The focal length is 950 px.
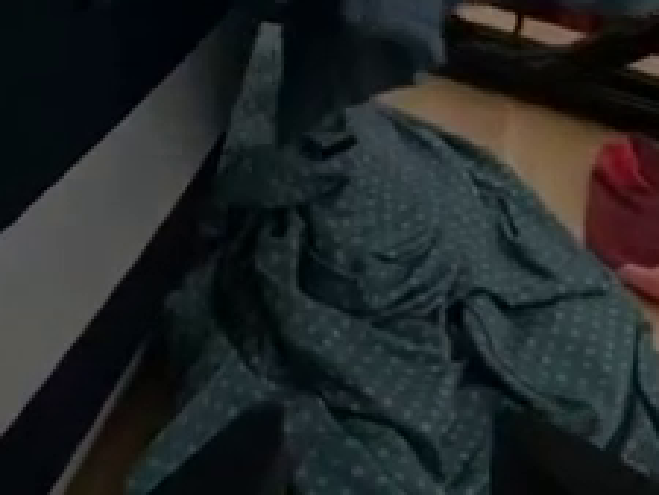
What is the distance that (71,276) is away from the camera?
214mm

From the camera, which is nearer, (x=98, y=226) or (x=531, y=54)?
(x=98, y=226)

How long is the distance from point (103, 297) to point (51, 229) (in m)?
0.068

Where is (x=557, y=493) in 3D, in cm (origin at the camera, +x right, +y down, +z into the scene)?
(2.0, 2.2, 8.4)

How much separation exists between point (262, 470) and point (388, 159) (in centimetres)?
34.9

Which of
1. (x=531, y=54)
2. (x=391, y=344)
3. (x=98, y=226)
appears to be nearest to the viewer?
(x=98, y=226)

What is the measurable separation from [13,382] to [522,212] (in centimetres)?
30.0

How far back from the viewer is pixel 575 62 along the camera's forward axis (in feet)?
2.175

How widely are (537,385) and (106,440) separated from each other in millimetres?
167

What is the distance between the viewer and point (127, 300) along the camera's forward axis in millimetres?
286

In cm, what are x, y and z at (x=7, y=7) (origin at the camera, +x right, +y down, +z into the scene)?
(-4.3, -3.2, 12.7)

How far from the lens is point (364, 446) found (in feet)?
1.014

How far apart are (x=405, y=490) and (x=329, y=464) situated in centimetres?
2.5

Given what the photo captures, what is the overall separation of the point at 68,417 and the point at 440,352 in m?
0.156

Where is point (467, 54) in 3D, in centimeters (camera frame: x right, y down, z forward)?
(9.4, -13.2, 66.1)

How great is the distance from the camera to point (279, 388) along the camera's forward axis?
32.7cm

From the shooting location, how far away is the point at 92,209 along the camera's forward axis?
0.210 meters

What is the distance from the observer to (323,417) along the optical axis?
0.312 meters

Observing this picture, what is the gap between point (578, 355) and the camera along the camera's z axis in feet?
1.270

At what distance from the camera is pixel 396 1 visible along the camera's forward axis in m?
0.186

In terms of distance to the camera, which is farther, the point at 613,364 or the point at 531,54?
the point at 531,54

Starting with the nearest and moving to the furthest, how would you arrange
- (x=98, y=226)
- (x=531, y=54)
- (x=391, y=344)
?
(x=98, y=226) → (x=391, y=344) → (x=531, y=54)
